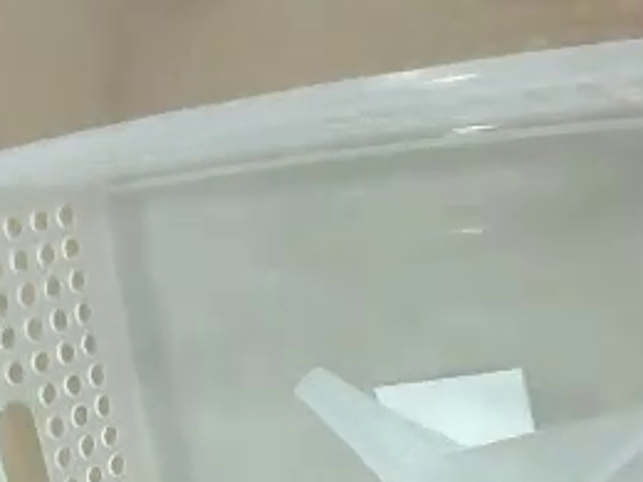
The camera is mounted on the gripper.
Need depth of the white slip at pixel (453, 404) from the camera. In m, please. 0.27m
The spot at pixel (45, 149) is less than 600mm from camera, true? yes
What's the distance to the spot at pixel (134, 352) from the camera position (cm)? 33cm
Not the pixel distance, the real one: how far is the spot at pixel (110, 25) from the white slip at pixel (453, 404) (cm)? 18cm
